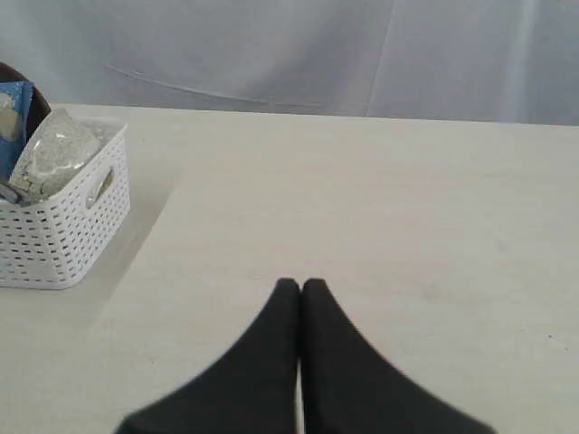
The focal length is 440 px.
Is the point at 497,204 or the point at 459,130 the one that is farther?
the point at 459,130

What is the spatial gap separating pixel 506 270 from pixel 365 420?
14.82 inches

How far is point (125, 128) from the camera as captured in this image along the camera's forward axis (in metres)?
0.417

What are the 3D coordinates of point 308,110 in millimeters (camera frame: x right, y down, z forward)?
(37, -161, 811)

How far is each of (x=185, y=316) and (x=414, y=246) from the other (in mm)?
213

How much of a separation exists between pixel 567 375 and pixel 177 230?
333 mm

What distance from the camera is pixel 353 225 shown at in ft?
1.435

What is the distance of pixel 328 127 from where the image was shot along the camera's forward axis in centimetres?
62.5

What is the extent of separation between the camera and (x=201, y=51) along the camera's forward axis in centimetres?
75.9

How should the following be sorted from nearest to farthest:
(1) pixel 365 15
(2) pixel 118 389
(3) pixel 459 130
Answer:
(2) pixel 118 389 → (3) pixel 459 130 → (1) pixel 365 15

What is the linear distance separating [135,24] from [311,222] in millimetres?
507

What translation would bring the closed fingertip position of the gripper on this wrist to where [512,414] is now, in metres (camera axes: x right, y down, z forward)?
(0.138, 0.100, 0.159)

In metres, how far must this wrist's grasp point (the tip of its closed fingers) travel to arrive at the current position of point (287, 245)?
0.291

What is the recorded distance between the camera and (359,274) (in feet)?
1.249

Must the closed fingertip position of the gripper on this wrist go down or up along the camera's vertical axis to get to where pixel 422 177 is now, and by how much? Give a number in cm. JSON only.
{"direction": "up", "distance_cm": 5.9}

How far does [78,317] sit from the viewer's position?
0.339 meters

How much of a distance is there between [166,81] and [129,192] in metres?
0.372

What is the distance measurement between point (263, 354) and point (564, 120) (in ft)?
2.986

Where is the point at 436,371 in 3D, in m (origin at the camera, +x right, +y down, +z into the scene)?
(0.100, 0.116, 0.304)

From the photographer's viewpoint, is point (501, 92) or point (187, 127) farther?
point (501, 92)

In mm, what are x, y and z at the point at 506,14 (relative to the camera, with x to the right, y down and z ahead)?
(344, -291, 711)

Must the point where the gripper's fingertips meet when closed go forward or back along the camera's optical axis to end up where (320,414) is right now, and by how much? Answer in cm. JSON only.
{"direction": "back", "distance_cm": 5.9}

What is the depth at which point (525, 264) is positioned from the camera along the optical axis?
1.294ft

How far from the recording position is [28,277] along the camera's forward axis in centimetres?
35.5

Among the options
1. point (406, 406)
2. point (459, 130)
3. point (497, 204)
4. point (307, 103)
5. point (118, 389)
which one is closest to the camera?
point (406, 406)

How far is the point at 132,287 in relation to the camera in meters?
0.366

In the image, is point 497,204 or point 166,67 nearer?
point 497,204
